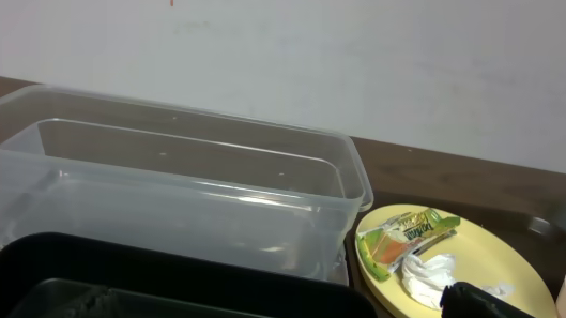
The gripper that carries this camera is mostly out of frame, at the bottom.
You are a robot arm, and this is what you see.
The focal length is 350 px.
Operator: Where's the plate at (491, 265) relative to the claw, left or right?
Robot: Right
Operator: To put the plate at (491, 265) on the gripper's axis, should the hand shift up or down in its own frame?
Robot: Down
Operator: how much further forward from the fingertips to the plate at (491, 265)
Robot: Approximately 223 mm
